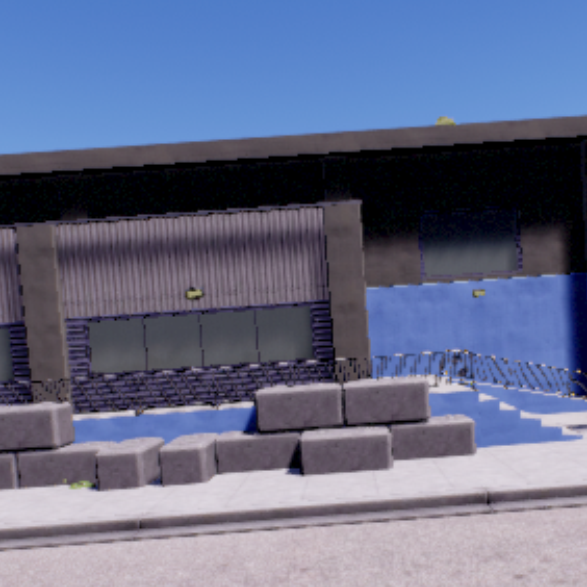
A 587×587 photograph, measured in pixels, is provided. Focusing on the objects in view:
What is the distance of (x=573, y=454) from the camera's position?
13.6m

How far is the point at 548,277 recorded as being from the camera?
84.0 feet

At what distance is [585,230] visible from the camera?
2547cm

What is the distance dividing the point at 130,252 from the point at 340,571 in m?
12.1

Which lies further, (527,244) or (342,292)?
(527,244)

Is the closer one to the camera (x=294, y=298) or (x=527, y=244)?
(x=294, y=298)

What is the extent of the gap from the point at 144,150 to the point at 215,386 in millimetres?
11716

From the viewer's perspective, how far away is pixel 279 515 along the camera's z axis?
11117mm

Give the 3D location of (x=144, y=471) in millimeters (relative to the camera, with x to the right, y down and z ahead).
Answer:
(-3169, 3896, 14365)

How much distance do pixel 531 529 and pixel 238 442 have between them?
24.6 feet

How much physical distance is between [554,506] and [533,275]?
16.7 meters

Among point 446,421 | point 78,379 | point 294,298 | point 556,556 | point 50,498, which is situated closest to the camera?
point 556,556

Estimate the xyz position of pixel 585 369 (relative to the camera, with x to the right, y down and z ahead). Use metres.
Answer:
(11.60, 3.02, 25.16)

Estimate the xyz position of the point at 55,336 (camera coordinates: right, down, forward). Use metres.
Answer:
(-6.17, 1.24, 18.19)

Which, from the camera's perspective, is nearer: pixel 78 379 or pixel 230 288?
pixel 78 379

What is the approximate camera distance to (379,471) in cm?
1363

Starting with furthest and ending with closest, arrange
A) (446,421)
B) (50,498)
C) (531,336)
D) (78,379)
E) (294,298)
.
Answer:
(531,336), (294,298), (78,379), (446,421), (50,498)

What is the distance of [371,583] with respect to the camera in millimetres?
7758

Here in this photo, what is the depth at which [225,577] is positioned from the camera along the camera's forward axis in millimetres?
8551

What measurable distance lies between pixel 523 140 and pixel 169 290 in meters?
14.9

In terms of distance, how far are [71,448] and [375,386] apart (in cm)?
709

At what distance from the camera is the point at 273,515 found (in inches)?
438

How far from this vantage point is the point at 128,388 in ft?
59.5
